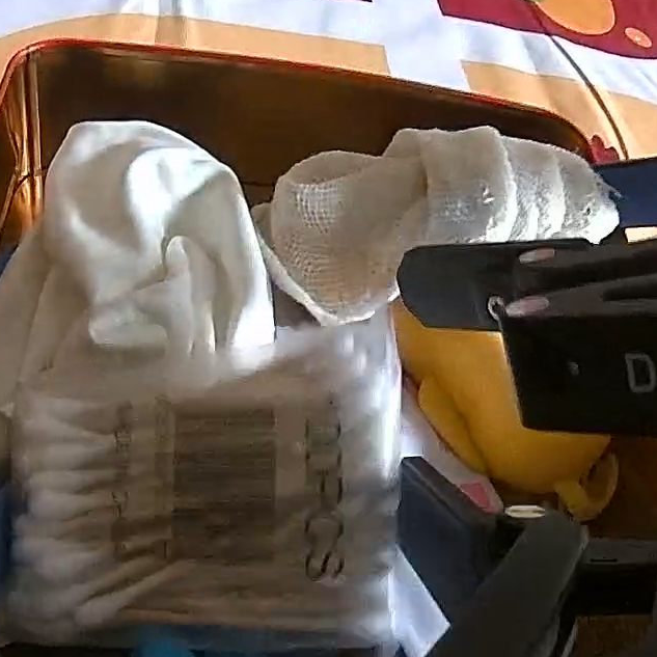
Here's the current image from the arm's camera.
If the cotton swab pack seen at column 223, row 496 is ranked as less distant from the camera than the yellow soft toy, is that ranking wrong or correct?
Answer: correct
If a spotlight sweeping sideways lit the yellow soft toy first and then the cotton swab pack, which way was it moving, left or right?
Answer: left
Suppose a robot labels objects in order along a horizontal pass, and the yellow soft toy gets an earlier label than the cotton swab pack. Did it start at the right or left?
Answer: right
